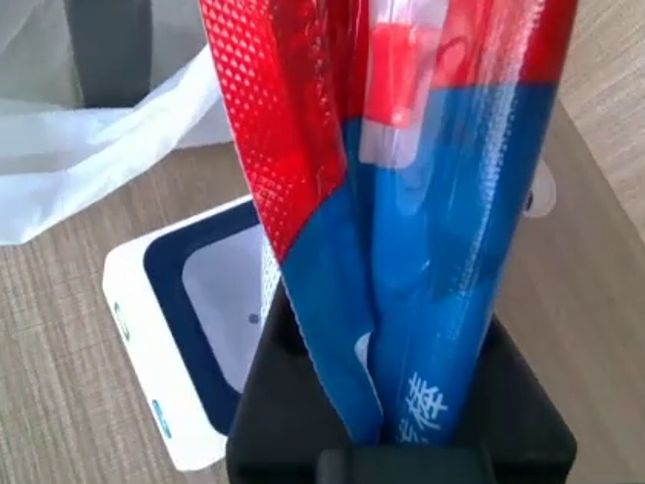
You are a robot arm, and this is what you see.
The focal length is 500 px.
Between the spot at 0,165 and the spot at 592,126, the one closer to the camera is the spot at 0,165.
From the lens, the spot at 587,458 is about 30 centimetres away.
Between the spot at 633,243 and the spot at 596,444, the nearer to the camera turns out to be the spot at 596,444.
